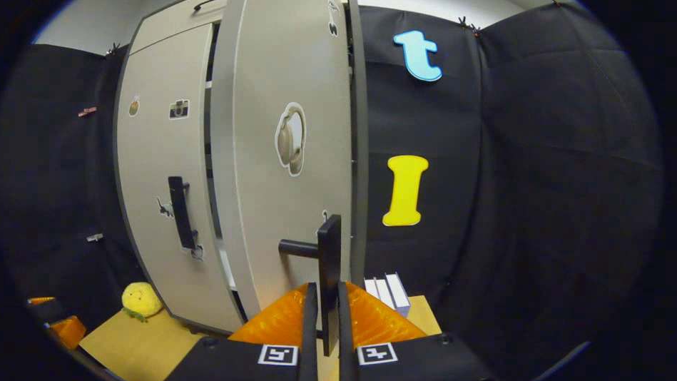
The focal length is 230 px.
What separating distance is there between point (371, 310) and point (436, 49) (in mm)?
1052

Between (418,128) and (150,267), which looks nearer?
(150,267)

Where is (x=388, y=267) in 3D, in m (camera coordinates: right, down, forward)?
(0.237, 0.407, 1.001)

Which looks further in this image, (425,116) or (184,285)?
(425,116)

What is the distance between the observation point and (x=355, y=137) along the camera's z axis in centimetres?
31.1

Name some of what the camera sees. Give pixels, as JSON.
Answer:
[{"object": "door", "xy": [284, 133]}]

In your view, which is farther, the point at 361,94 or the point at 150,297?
the point at 150,297

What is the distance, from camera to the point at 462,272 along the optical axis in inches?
36.97

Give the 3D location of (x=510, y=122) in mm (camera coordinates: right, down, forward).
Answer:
(667, -284, 658)

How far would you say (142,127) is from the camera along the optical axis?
0.304 meters

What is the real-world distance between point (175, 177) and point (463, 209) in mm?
1033

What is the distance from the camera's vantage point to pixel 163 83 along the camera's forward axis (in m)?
0.286

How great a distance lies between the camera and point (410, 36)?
0.714 metres

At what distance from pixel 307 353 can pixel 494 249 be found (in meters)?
0.988

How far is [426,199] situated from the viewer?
907mm

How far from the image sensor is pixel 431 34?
71.1 cm

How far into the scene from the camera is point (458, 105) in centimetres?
79.3

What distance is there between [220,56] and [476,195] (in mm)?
1044
